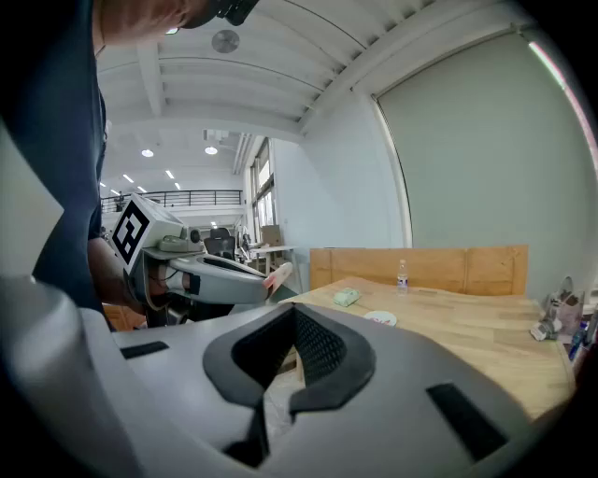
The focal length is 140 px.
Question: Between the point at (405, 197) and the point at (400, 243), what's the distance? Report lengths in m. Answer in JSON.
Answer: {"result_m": 0.41}

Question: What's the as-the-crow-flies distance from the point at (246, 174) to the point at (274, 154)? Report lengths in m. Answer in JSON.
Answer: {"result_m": 3.72}

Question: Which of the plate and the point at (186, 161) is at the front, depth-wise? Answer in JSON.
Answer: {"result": "plate"}

